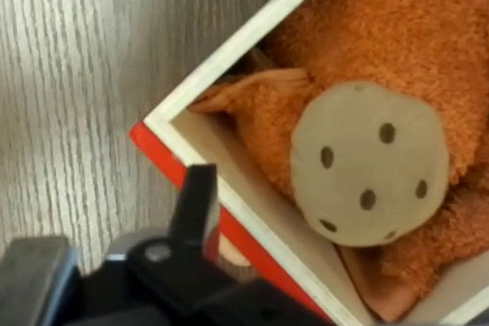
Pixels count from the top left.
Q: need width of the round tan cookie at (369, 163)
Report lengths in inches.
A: 2.0 in
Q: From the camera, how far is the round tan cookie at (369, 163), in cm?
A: 20.0 cm
